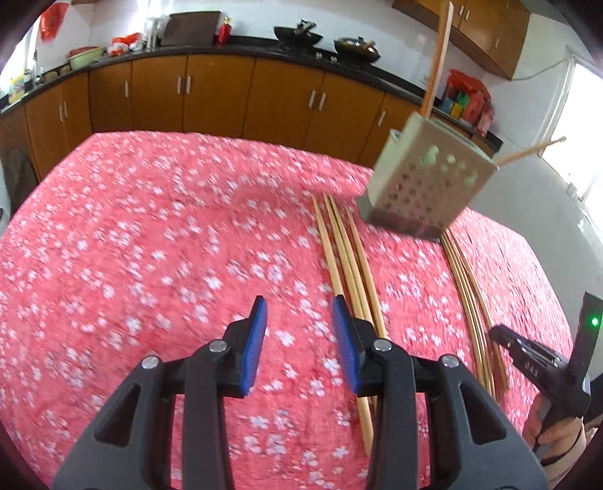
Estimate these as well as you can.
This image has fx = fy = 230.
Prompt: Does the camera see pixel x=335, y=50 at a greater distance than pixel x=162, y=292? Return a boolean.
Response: True

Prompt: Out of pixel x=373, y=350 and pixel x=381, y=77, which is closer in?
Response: Pixel x=373, y=350

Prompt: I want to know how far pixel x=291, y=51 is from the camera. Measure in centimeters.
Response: 101.2 cm

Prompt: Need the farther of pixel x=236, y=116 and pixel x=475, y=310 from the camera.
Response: Pixel x=236, y=116

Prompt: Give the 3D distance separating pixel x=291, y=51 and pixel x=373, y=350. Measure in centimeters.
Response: 151.7 cm

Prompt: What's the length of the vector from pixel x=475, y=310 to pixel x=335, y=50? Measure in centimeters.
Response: 177.1 cm

